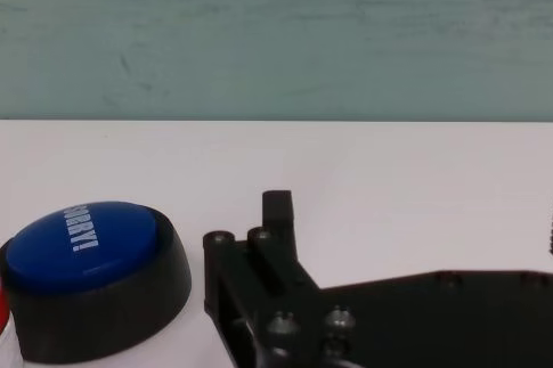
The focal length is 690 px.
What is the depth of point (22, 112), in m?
0.580
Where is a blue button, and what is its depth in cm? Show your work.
Location: (84, 247)
Opposite edges: (8, 265), (157, 230)
Span in the image = √((157 − 8)² + (265 − 230)²) = 153 px
Actual span ≈ 6.2 cm
Depth = focal length × actual span ÷ span in the image = 690 × 6.2 ÷ 153 = 28.0 cm
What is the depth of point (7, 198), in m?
0.434
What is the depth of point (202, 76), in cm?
52.3
